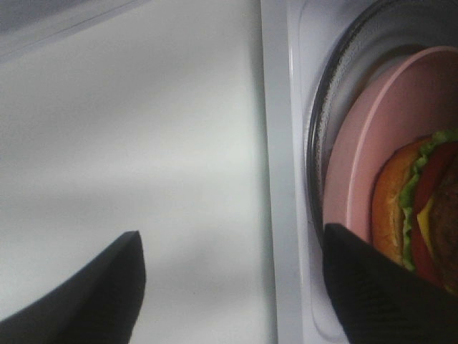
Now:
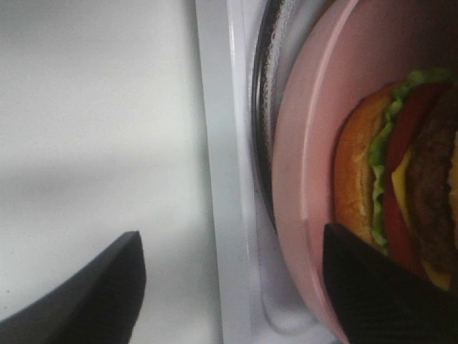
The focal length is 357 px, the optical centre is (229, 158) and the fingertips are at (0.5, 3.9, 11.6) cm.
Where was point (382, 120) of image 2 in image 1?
[410, 172]
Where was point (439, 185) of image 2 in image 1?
[454, 226]
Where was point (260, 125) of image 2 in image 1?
[313, 172]
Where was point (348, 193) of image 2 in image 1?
[383, 227]
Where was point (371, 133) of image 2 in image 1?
[402, 182]
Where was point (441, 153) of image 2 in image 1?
[456, 202]
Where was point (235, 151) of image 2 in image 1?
[292, 191]
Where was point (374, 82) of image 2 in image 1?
[407, 135]
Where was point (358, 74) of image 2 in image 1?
[394, 131]
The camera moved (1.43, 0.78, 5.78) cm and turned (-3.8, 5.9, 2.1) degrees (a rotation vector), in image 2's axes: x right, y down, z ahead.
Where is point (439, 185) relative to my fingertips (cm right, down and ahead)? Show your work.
In image 1: (454, 226)
Lens distortion: small
With the camera's turn undone = (454, 226) rotated by (3.8, -5.9, -2.1) degrees = (406, 192)
Parallax in x = 406 − 439 = -33 px
Pixels from centre = 406 − 229 = 177 px
Depth = (focal length × move right − pixels from centre × move ahead) / parallax = (357 × 1.43 − 177 × 5.78) / (-33) = (510.51 − 1023.06) / (-33) = -512.55 / (-33) = 15.5 cm
Right of the camera ≈ 9.0 cm
Down from the camera ≈ 1.2 cm
Offset = (right, down, depth) − fingertips = (9.0, 1.2, 15.5) − (0.5, 3.9, 11.6) = (8.5, -2.7, 3.9) cm
Would the fingertips close on that exact spot? no
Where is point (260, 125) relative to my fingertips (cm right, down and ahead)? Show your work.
In image 1: (313, 172)
Lens distortion: small
With the camera's turn undone = (313, 172) rotated by (3.8, -5.9, -2.1) degrees = (275, 146)
Parallax in y = 146 − 125 = 21 px
Pixels from centre = 146 − 158 = -12 px
Depth = (focal length × move down − pixels from centre × move ahead) / parallax = (357 × 0.78 − (-12) × 5.78) / 21 = (278.46 − (-69.36)) / 21 = 347.82 / 21 = 16.6 cm
Right of the camera = (x − centre x) × depth / focal length = (260 − 229) × 16.6 / 357 = 1.4 cm
Down from the camera = (y − centre y) × depth / focal length = (125 − 158) × 16.6 / 357 = -1.5 cm
Offset = (right, down, depth) − fingertips = (1.4, -1.5, 16.6) − (0.5, 3.9, 11.6) = (0.9, -5.4, 5.0) cm
Would the fingertips close on that exact spot? no
